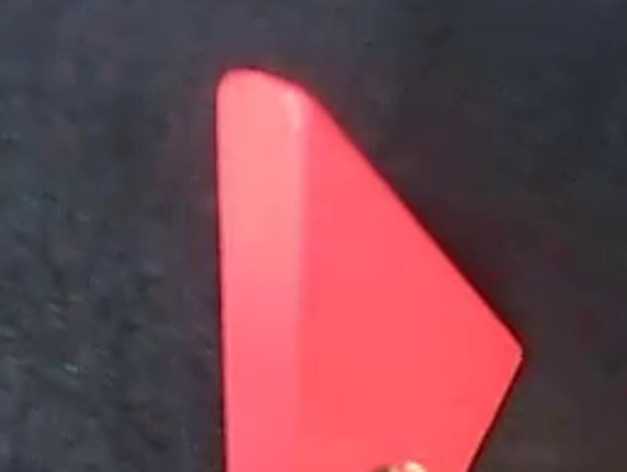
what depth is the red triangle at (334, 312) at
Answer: 109 mm.
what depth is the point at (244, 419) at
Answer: 115 mm.
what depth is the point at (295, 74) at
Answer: 125 mm.
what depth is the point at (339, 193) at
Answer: 104 mm.
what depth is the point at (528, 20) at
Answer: 126 mm.
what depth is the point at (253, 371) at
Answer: 112 mm.
